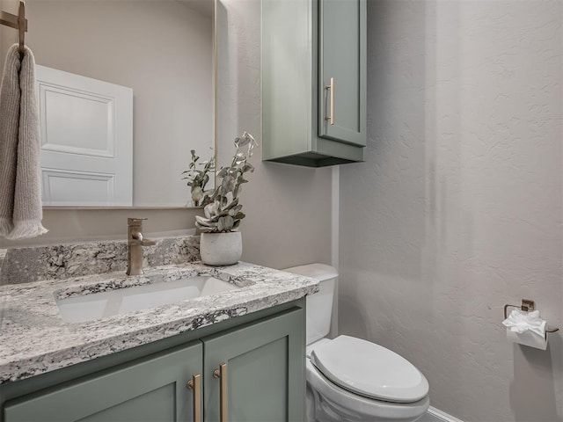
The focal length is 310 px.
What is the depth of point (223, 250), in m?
1.084
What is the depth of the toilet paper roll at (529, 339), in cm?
109.6
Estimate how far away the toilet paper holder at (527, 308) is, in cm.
117.5
